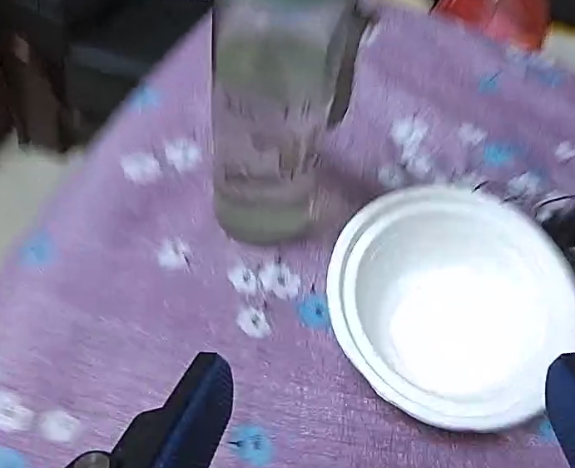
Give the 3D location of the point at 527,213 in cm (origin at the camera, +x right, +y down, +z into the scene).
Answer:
(18.4, -1.5, 36.4)

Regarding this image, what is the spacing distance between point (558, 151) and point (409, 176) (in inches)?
5.97

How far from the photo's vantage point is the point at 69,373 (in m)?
0.274

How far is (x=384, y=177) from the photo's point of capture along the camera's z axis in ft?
1.241

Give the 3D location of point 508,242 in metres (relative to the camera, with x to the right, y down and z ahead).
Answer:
(0.137, 0.006, 0.298)

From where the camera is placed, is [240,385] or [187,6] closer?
[240,385]

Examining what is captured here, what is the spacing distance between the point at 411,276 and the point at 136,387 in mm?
179

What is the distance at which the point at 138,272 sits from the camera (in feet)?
1.036

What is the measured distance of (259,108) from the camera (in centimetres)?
25.0

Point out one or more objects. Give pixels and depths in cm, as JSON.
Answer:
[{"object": "purple flowered tablecloth", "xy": [306, 435], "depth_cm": 27.1}]

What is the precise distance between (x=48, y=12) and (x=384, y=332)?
1.035 metres

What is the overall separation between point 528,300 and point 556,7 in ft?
3.549

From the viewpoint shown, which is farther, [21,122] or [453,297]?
[21,122]

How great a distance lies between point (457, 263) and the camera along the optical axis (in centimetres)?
31.0

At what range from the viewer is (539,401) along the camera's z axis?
0.770 ft

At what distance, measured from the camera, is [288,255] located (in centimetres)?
33.6

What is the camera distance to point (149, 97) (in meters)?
0.400

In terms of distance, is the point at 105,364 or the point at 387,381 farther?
the point at 105,364
